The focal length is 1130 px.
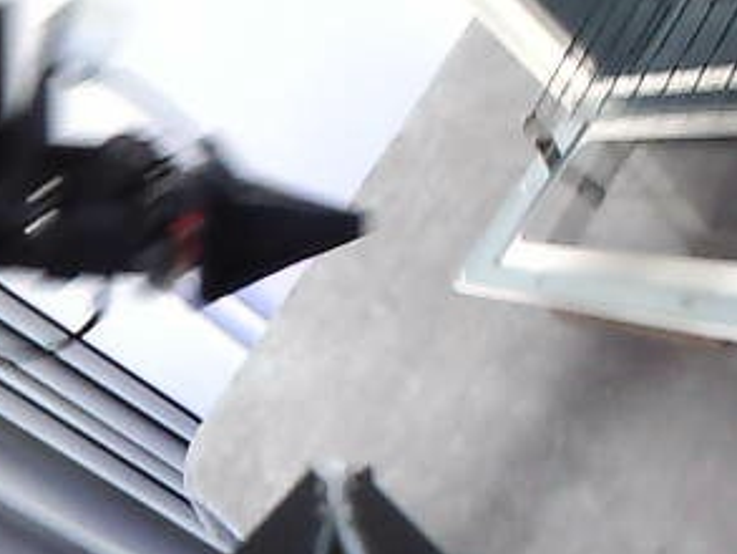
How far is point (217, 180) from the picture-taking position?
491mm

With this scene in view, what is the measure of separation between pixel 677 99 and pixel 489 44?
33.5cm

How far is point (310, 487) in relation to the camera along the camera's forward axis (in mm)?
122

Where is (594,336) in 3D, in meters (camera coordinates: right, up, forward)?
(0.138, -0.036, 0.695)

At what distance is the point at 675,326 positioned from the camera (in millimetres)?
582

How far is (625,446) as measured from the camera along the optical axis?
62.4cm

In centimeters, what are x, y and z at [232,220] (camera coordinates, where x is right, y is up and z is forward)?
(-5.9, 2.5, 49.2)

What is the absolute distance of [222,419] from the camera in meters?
0.979

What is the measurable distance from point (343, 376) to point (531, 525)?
0.876ft

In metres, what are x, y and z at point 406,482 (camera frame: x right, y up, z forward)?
(0.025, -0.135, 0.744)

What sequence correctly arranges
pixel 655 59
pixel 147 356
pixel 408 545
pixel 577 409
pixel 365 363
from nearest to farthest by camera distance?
1. pixel 408 545
2. pixel 577 409
3. pixel 655 59
4. pixel 365 363
5. pixel 147 356

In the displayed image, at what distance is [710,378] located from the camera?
1.994 feet

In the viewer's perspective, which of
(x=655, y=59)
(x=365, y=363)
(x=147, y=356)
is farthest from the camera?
(x=147, y=356)

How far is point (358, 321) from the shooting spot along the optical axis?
907 millimetres

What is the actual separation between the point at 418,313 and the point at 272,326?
20.1 cm

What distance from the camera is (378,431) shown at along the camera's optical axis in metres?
0.800

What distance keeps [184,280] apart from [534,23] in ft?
1.145

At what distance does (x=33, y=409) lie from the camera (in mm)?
1639

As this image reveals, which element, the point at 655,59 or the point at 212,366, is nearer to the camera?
the point at 655,59

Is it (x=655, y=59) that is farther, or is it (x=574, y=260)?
(x=655, y=59)

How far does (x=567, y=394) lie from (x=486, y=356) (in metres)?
0.089

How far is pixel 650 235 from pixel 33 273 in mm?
390

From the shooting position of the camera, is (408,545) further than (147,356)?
No
